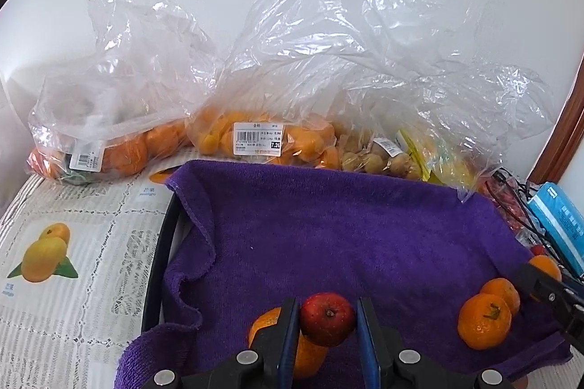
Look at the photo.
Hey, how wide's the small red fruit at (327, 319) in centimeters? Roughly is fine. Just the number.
2
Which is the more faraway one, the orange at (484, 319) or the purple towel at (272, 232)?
purple towel
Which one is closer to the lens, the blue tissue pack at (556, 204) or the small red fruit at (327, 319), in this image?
small red fruit
